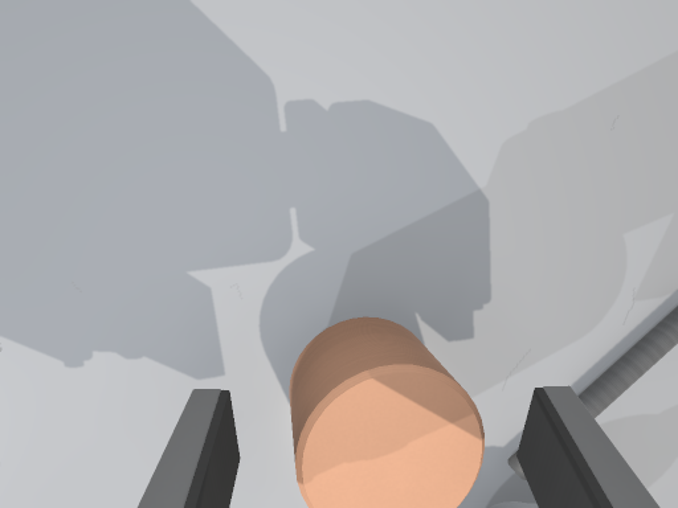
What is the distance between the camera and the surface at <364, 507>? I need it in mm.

roughly 97 mm

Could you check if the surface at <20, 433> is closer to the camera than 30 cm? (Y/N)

Y

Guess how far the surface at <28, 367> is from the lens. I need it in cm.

roughly 11.5 cm

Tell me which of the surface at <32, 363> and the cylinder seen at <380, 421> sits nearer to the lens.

the cylinder seen at <380, 421>

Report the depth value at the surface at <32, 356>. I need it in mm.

roughly 115 mm

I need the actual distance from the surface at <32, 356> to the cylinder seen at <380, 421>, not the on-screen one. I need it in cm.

roughly 9.3 cm

